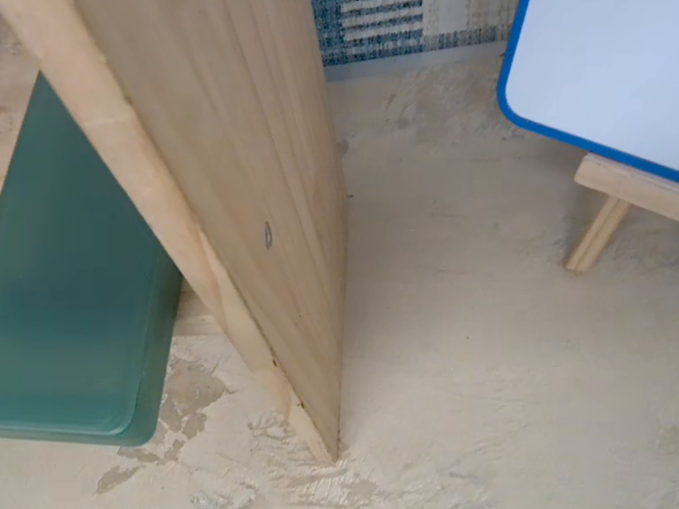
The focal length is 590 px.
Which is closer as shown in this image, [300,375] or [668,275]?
[300,375]

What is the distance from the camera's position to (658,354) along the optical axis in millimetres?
402

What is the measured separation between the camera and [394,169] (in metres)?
0.501

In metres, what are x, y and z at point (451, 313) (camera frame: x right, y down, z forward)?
(0.076, 0.041, 0.432)

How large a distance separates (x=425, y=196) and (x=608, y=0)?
0.573ft

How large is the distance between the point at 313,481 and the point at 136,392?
233 millimetres

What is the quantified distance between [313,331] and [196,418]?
0.507ft

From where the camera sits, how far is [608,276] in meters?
0.432

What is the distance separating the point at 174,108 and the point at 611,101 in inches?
11.51

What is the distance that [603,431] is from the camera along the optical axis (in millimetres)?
381

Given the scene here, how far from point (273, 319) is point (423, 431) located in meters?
0.199

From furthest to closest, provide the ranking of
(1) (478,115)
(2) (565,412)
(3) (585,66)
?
(1) (478,115) → (2) (565,412) → (3) (585,66)

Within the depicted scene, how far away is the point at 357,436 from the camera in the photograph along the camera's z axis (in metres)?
0.396

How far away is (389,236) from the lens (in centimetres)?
47.0

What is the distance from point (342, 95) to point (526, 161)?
16.5 cm

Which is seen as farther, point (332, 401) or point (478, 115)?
point (478, 115)

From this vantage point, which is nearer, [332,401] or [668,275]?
[332,401]

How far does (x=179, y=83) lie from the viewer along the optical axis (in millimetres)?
149

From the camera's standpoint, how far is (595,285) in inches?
16.92

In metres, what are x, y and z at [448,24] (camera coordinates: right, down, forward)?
(0.089, -0.179, 0.563)

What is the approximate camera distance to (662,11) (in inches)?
13.13

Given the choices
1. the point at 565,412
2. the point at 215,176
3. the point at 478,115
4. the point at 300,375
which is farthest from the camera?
the point at 478,115

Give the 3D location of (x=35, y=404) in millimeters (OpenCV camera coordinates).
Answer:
(-100, 46, 180)
